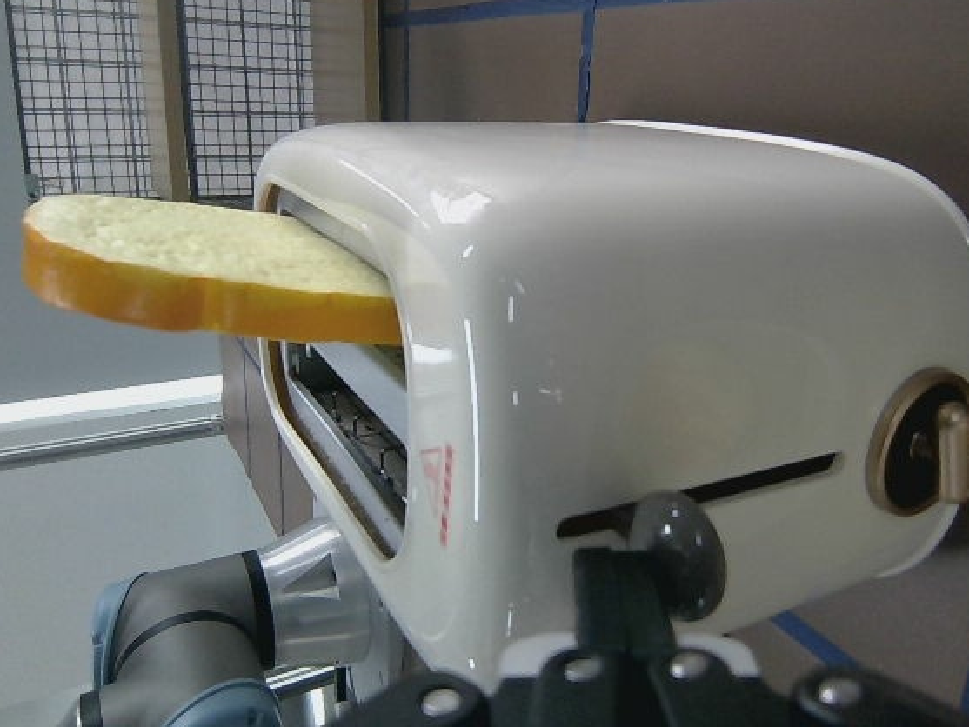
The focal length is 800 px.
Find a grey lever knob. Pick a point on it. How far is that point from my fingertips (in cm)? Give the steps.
Where the fingertips would meet: at (614, 606), depth: about 16.0 cm
Grey lever knob: at (675, 543), depth: about 15.2 cm
Forward = object depth - fingertip depth = 15.2 - 16.0 = -0.8 cm
Right of the fingertips: about 1.1 cm
Down from the fingertips: about -1.5 cm
Distance = sqrt(forward^2 + right^2 + down^2) = sqrt((-0.8)^2 + 1.1^2 + (-1.5)^2) = 2.0 cm
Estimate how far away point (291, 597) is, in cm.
75.2
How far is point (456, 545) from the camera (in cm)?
16.5
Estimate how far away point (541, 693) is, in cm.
10.9
